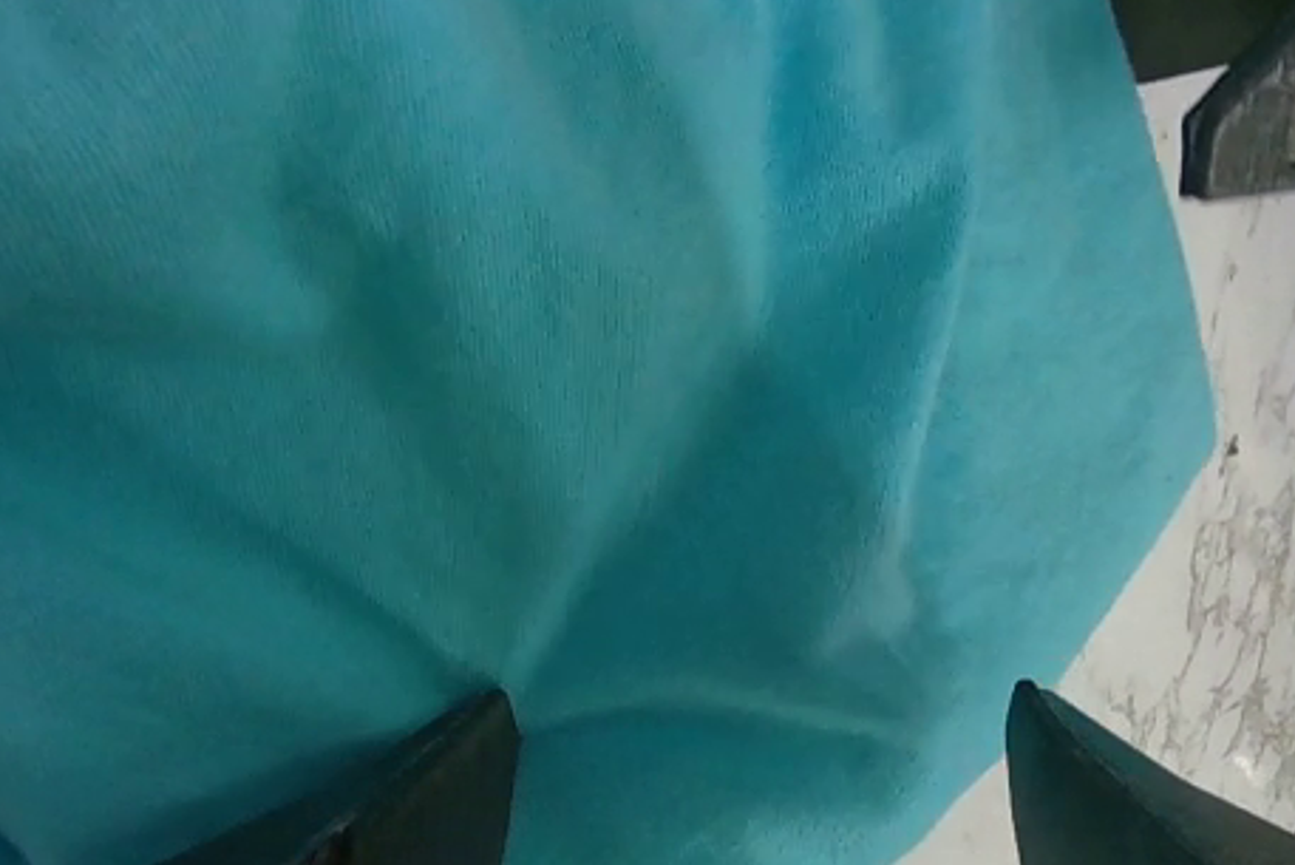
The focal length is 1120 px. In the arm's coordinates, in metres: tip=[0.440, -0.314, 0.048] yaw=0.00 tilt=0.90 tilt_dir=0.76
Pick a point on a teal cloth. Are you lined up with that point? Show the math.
Teal cloth: at (630, 307)
Spot straight below the gripper: (744, 710)
Gap right in the picture ≈ -0.014 m
Gap up in the picture ≈ 0.054 m
Picture right, in the arm's axes = (cos(yaw), sin(yaw)) = (cos(0.00), sin(0.00)) = (1.000, 0.000)
Picture up, in the arm's axes = (-sin(yaw), cos(yaw)) = (0.000, 1.000)
Move = gap right × picture right + gap up × picture up = -0.014 × (1.000, 0.000) + 0.054 × (0.000, 1.000) = (-0.014, 0.054) m
New position = tip + move = (0.440, -0.314) + (-0.014, 0.054) = (0.426, -0.260) m
Distance to move = √((-0.014)² + 0.054²) = 0.056 m
Lined up (within 0.02 m)? 0.056 ≥ 0.02, so no
